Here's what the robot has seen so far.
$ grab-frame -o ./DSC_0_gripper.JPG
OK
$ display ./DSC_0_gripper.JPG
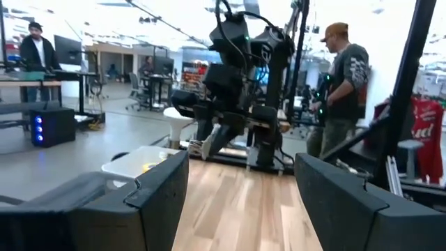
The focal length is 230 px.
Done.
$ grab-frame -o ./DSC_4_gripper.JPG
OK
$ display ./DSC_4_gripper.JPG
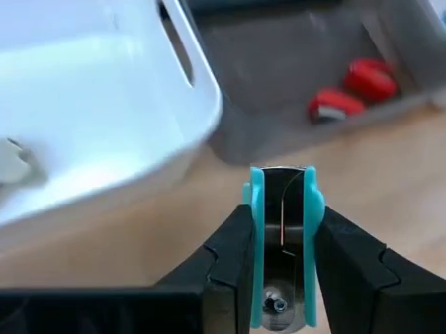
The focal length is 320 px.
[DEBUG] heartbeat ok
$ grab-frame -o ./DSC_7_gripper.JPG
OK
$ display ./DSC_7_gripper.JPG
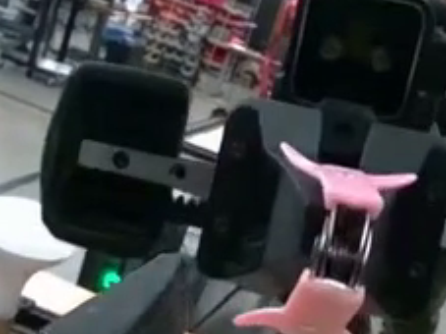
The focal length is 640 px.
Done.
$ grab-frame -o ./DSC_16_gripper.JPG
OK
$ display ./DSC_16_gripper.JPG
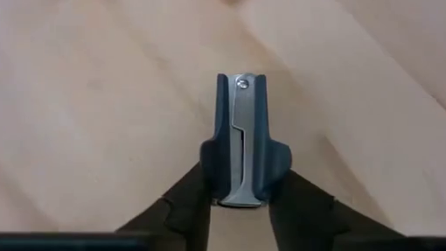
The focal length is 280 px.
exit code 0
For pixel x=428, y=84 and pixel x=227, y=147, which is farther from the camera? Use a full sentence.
Between pixel x=227, y=147 and pixel x=428, y=84, the one that lies farther from the camera is pixel x=428, y=84.
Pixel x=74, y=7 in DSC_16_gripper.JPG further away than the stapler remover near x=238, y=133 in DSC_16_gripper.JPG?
yep
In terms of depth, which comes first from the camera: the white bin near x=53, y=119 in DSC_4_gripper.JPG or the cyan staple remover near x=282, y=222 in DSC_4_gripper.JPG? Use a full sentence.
Comparing how far the white bin near x=53, y=119 in DSC_4_gripper.JPG and the cyan staple remover near x=282, y=222 in DSC_4_gripper.JPG are from the camera, the nearer is the cyan staple remover.
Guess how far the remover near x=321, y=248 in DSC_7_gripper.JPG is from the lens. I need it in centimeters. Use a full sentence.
The remover near x=321, y=248 in DSC_7_gripper.JPG sits 13 centimeters from the camera.
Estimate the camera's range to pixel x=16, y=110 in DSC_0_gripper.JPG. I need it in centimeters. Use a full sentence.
The distance from the camera to pixel x=16, y=110 in DSC_0_gripper.JPG comes out to 290 centimeters.
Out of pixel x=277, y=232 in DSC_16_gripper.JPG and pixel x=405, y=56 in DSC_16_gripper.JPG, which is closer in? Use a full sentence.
Checking pixel x=277, y=232 in DSC_16_gripper.JPG against pixel x=405, y=56 in DSC_16_gripper.JPG, the one with less depth is pixel x=277, y=232 in DSC_16_gripper.JPG.
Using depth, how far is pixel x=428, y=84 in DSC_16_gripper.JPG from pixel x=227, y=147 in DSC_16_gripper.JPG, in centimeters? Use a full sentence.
distance from pixel x=428, y=84 in DSC_16_gripper.JPG to pixel x=227, y=147 in DSC_16_gripper.JPG is roughly 11 centimeters
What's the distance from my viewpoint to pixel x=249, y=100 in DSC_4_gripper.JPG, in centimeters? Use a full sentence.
Along the camera's viewing axis, pixel x=249, y=100 in DSC_4_gripper.JPG is 24 centimeters out.
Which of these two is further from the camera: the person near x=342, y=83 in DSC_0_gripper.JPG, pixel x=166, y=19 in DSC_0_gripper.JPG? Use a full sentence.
Of the person near x=342, y=83 in DSC_0_gripper.JPG and pixel x=166, y=19 in DSC_0_gripper.JPG, the one with the larger depth is pixel x=166, y=19 in DSC_0_gripper.JPG.
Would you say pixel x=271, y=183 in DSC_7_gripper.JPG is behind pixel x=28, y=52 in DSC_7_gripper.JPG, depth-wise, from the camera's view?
nope
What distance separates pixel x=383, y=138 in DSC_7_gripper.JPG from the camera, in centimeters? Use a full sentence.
Pixel x=383, y=138 in DSC_7_gripper.JPG has a depth from the camera of 20 centimeters.
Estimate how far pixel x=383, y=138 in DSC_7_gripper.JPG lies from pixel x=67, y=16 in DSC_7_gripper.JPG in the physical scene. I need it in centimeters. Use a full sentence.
Pixel x=67, y=16 in DSC_7_gripper.JPG and pixel x=383, y=138 in DSC_7_gripper.JPG are 542 centimeters apart.
